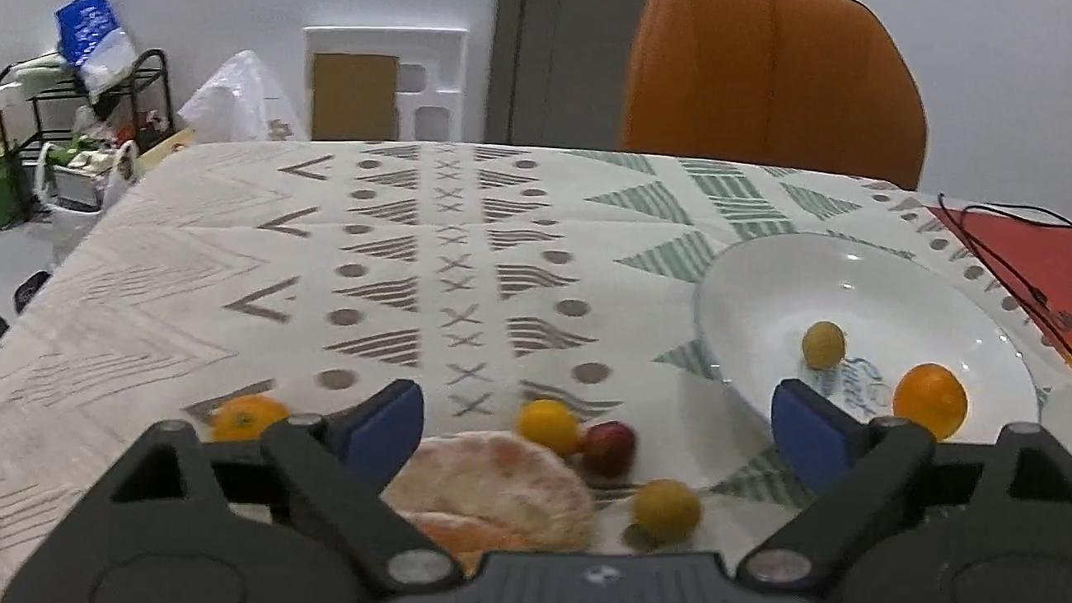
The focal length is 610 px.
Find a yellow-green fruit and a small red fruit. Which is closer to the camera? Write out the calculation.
Yellow-green fruit: at (669, 511), depth ≈ 22.0 cm
Small red fruit: at (609, 445), depth ≈ 24.3 cm
Comparison: 22.0 < 24.3
Closer: yellow-green fruit
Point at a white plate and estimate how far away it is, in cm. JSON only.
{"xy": [760, 296], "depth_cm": 35.0}
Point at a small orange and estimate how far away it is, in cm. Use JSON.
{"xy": [929, 396], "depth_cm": 25.9}
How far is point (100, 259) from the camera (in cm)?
30.0
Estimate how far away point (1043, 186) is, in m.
0.88
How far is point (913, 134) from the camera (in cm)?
79.0
